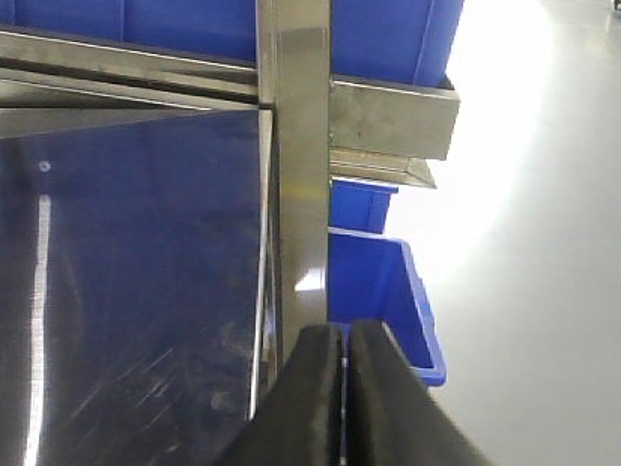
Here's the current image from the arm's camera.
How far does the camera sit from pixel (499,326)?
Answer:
Pixel (499,326) has a depth from the camera of 171.5 centimetres.
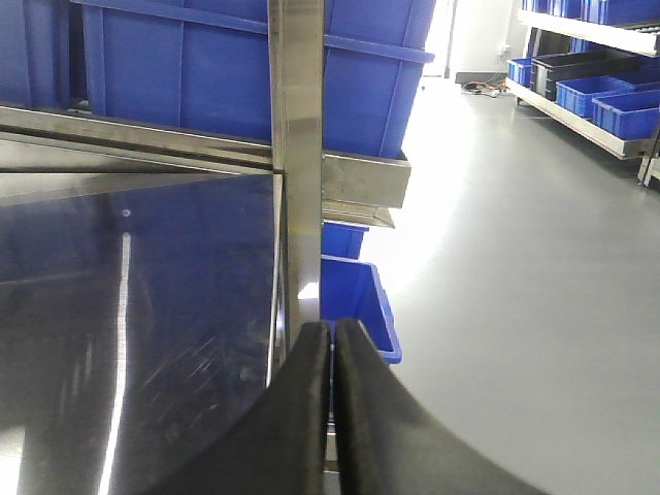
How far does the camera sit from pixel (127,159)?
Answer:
Pixel (127,159) has a depth from the camera of 66.8 centimetres.
